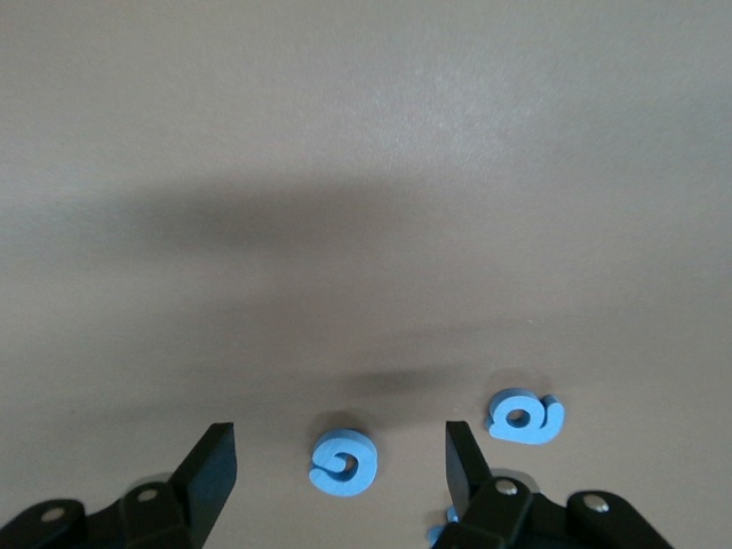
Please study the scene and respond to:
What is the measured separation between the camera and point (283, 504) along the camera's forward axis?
0.717 feet

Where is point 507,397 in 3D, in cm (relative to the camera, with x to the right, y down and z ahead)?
(6.3, 5.5, 20.1)

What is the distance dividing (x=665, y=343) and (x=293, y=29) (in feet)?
0.691

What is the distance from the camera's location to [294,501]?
21.8 centimetres

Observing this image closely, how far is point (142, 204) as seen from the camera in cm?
18.2

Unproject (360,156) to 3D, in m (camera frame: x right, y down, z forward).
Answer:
(-0.003, -0.049, 0.180)

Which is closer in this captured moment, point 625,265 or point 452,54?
point 452,54

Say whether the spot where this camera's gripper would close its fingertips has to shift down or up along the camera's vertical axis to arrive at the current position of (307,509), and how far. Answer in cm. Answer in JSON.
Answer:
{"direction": "down", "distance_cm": 5.7}

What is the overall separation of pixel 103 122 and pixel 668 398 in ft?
0.911

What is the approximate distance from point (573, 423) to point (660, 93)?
0.150 meters

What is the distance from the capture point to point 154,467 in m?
0.211

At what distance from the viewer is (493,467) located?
216mm

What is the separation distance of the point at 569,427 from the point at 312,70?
0.647 feet

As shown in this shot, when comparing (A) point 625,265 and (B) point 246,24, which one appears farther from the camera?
(A) point 625,265

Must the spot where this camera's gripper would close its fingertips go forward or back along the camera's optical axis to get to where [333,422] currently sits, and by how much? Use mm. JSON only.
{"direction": "forward", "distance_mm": 45}

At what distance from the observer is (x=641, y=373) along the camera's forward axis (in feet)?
0.674

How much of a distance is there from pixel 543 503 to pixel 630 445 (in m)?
0.137

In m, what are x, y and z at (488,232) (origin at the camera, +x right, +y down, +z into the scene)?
(0.051, -0.019, 0.188)

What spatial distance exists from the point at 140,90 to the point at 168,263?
69 millimetres

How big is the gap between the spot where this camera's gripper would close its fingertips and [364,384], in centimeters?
4.2

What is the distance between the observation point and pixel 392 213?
7.30 inches

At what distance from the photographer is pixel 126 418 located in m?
0.205

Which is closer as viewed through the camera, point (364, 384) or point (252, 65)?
point (252, 65)

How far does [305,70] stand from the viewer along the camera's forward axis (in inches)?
6.75

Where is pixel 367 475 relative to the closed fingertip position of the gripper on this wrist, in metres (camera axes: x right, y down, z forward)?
(0.010, 0.034, 0.043)
